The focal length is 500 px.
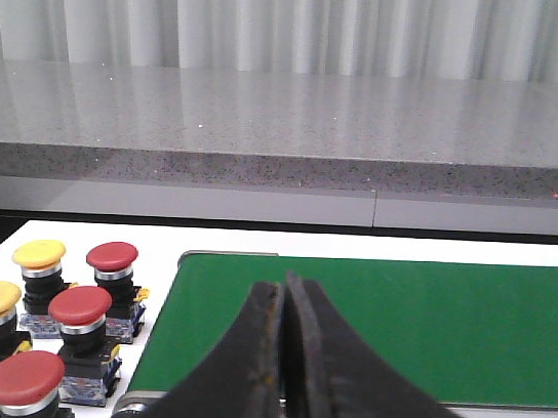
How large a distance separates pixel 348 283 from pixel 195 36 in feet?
2.791

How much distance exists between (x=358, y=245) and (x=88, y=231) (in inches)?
12.38

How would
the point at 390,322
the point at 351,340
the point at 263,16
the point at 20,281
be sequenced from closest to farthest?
1. the point at 351,340
2. the point at 390,322
3. the point at 20,281
4. the point at 263,16

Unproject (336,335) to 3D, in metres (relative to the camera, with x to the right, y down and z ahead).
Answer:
(0.010, 0.022, 0.090)

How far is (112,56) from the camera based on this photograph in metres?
1.105

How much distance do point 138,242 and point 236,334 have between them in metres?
0.502

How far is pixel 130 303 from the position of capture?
0.404m

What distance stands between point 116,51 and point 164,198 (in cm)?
63.6

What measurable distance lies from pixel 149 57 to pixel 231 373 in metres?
1.115

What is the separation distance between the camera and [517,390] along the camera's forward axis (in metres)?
0.278

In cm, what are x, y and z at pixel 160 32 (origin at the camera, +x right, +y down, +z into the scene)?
(-25.5, -38.1, 108.2)

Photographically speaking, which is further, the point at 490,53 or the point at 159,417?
the point at 490,53

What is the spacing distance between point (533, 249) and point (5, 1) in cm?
110.5

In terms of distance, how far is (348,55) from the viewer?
107.2 cm

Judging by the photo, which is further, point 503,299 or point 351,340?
point 503,299

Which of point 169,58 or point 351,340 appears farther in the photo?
point 169,58

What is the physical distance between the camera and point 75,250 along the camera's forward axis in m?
0.548

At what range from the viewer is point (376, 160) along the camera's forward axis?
55.7 centimetres

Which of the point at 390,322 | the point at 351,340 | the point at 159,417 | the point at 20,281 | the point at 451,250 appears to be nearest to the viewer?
the point at 159,417

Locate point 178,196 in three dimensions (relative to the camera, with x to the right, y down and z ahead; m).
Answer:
(-0.120, -0.015, 0.602)

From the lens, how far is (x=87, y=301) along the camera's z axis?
1.091ft

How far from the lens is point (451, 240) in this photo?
1.970 feet

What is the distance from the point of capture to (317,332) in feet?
0.299
